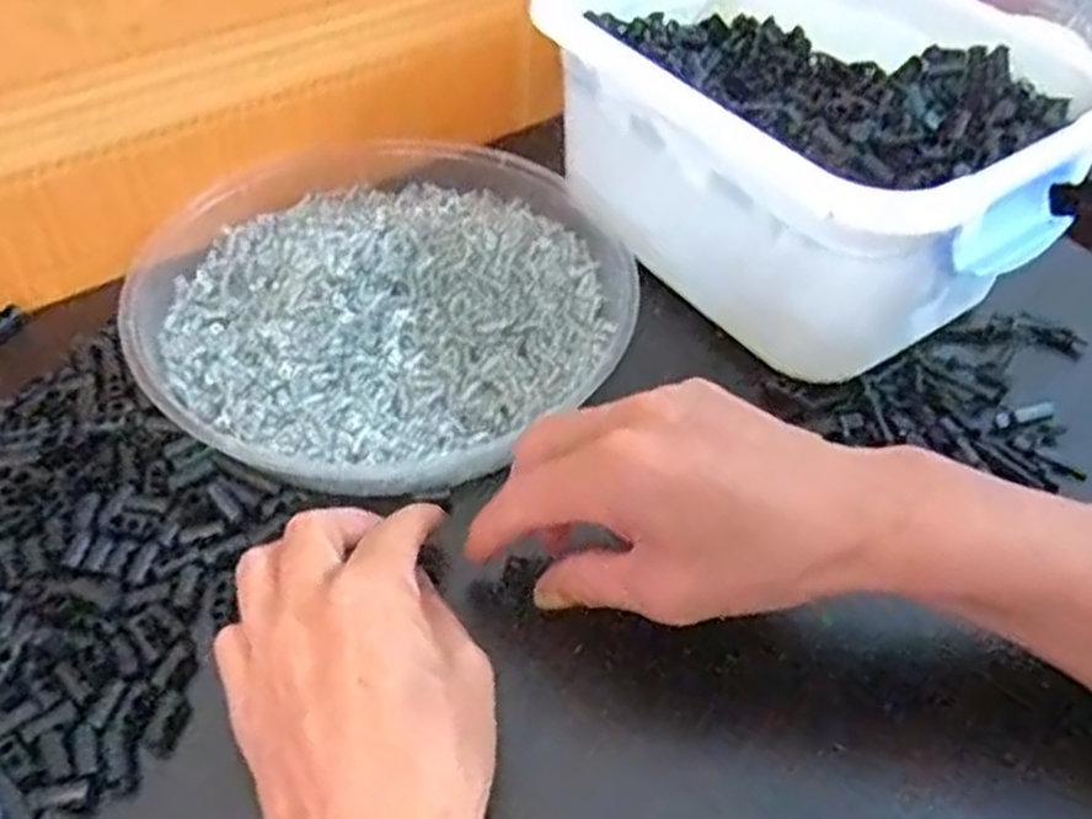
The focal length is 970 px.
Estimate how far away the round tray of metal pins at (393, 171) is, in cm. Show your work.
Edges: (117, 316), (638, 316)
True span ≈ 25.1 cm
Span in pixels = 638 - 117 = 521 px
Depth = focal length * true span / span in pixels = 970 * 25.1 / 521 = 46.7 cm
